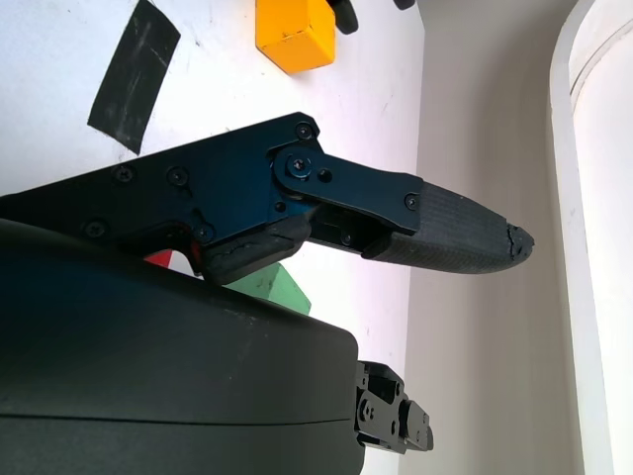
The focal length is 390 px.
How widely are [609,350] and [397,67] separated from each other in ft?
2.216

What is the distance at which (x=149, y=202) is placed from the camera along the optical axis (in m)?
0.077

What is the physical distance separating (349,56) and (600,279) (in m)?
0.676

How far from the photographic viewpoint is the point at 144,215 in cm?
7.6

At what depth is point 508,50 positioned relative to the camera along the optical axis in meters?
1.009

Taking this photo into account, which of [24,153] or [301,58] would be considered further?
[301,58]

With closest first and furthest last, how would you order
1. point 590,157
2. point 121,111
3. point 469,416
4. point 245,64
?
point 121,111 < point 245,64 < point 469,416 < point 590,157

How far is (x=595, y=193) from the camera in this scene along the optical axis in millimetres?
839

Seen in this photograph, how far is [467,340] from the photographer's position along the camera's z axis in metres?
0.776

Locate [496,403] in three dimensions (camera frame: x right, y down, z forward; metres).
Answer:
(0.332, 0.319, 0.748)

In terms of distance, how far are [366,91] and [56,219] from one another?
1.760 feet

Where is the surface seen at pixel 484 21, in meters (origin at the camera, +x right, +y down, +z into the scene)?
(0.424, -0.579, 1.027)

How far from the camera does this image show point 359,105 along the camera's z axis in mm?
525

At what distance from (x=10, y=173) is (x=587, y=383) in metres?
0.804

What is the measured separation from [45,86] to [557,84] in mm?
935

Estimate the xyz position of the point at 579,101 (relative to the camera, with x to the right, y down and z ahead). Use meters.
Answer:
(0.598, -0.323, 0.906)

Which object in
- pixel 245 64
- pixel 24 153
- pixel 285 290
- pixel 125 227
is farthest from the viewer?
pixel 245 64

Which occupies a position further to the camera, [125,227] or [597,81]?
[597,81]

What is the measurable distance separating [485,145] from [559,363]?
1.718 ft

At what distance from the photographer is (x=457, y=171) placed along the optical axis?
3.102ft

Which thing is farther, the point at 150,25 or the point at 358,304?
the point at 358,304

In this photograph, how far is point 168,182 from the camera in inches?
3.11

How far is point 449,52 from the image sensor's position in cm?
101.6
